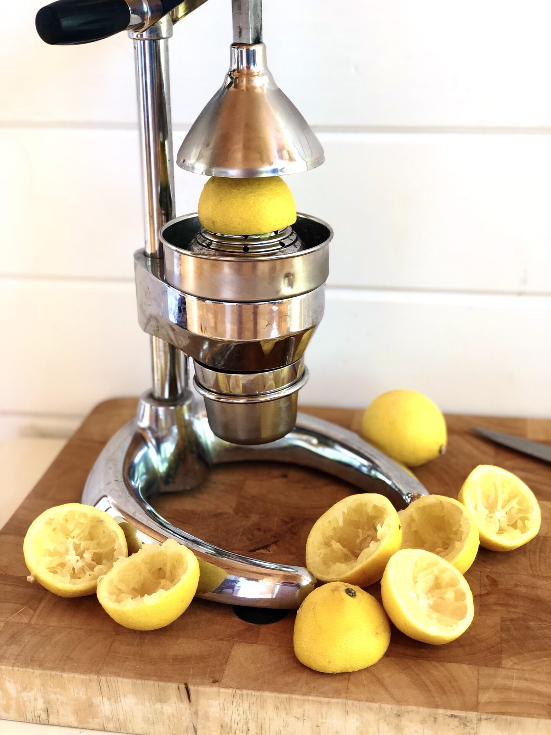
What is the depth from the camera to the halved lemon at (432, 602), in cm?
58.5
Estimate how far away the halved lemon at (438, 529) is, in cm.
67.1
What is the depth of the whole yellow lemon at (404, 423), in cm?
81.7
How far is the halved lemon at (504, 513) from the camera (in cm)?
70.4
